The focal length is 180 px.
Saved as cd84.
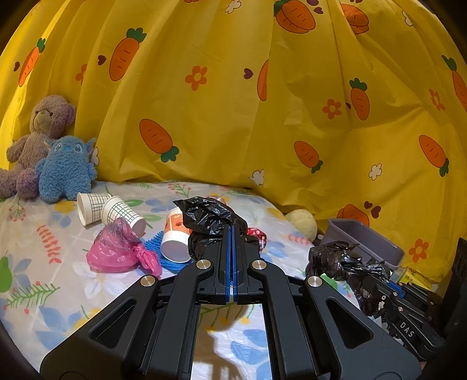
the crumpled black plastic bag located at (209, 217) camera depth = 14.2 centimetres
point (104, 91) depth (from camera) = 36.9 centimetres
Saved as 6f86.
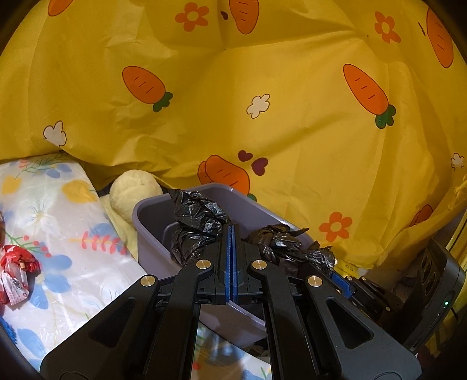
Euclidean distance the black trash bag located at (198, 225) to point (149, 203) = 11.3 centimetres
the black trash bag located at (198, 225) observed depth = 13.7 centimetres
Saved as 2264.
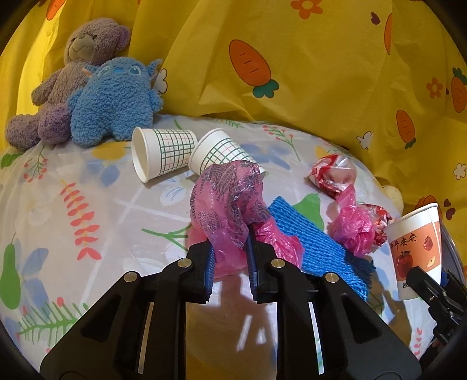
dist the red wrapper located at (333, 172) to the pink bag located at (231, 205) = 21.9 centimetres
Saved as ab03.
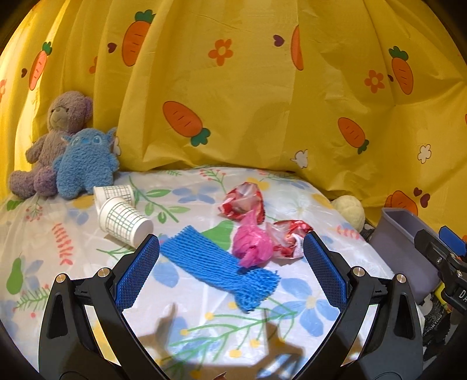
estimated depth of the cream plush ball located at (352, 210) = 43.7 centimetres
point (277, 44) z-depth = 30.4 centimetres
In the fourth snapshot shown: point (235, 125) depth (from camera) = 45.4 centimetres
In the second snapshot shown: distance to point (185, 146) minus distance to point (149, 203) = 31.5 centimetres
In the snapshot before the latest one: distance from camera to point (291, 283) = 6.4 centimetres
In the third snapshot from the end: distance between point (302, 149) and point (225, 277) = 37.6 centimetres
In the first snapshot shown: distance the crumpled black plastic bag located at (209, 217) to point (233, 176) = 43.2 centimetres
